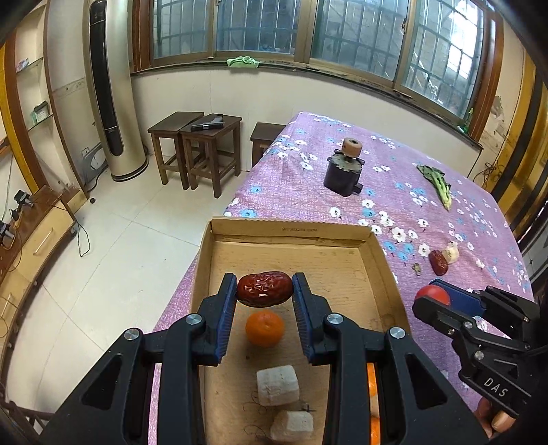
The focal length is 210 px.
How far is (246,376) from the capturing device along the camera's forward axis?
0.15m

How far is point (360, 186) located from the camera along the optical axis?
33.9 cm

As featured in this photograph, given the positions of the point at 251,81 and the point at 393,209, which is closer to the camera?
the point at 393,209

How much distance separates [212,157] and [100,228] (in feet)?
3.09

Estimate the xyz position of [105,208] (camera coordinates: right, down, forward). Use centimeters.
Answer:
(-121.0, -12.4, 128.4)

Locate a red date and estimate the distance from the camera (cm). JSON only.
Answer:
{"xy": [264, 289], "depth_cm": 10.7}

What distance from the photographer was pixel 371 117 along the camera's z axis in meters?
1.05

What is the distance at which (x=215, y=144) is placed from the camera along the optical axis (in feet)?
3.83

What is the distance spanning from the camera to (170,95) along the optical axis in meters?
1.30

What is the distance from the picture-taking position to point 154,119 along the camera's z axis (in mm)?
1482

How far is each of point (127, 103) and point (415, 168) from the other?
5.950 feet

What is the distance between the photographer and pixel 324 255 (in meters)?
0.25

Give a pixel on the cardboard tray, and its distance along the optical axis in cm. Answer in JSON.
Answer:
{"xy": [291, 231], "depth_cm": 23.8}

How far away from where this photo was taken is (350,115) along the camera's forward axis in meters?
1.10

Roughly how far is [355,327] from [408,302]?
0.728ft

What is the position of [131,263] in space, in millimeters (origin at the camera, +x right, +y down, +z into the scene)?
(-762, 222, 1034)

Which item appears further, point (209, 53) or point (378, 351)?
point (209, 53)

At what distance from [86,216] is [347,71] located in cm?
212.4

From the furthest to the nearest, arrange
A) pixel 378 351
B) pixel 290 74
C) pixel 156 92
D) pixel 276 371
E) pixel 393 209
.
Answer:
pixel 156 92 > pixel 290 74 > pixel 393 209 > pixel 276 371 > pixel 378 351
